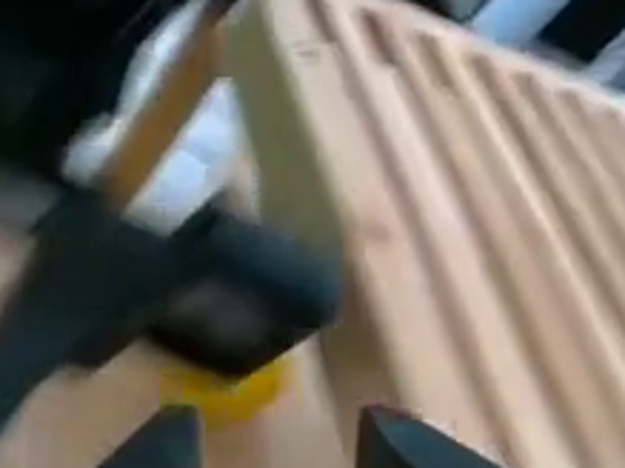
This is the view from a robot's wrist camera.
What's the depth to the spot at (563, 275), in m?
Roughly 0.298 meters

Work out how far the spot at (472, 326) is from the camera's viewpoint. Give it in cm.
Roughly 24.9 centimeters

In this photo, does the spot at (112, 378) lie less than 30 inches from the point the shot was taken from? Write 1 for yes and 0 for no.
1

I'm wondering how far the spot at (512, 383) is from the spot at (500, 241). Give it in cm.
Roughly 5.9 centimeters

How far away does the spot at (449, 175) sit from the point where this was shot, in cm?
Roughly 30.2 centimeters

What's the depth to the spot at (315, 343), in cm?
Roughly 24.7 centimeters

